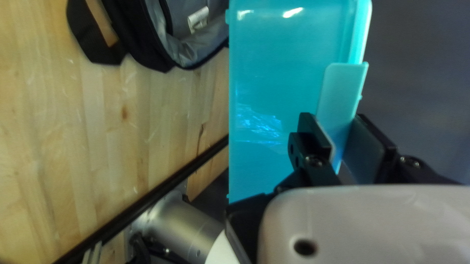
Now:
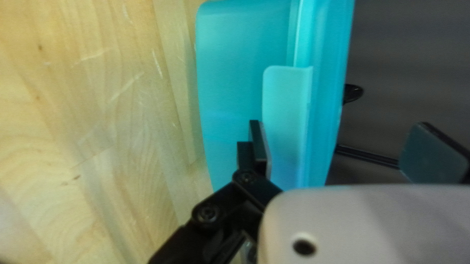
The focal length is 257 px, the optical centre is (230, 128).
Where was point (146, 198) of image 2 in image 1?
[57, 189]
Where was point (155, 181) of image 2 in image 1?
[65, 180]
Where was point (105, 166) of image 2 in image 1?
[35, 168]
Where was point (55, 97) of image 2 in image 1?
[15, 132]
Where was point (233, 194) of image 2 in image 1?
on the gripper
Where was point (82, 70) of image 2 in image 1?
[33, 119]
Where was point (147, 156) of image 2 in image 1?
[62, 164]
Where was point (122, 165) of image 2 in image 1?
[45, 168]
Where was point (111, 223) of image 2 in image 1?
[31, 201]
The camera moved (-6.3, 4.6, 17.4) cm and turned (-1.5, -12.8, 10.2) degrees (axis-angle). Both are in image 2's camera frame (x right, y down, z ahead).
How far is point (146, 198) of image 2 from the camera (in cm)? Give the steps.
In image 1: (57, 189)
Lens distortion: small
Without the rotation = (57, 189) rotated by (1.5, 12.8, -10.2) degrees = (142, 197)
Disparity in x = 142 − 146 = -4 px, too small to triangulate
Depth by eye ≈ 19.9 cm
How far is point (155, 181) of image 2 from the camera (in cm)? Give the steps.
In image 1: (65, 180)
Lens distortion: small
Without the rotation = (65, 180) rotated by (1.5, 12.8, -10.2) degrees = (147, 189)
Disparity in x = 147 − 155 = -8 px, too small to triangulate
Depth by eye ≈ 20.3 cm
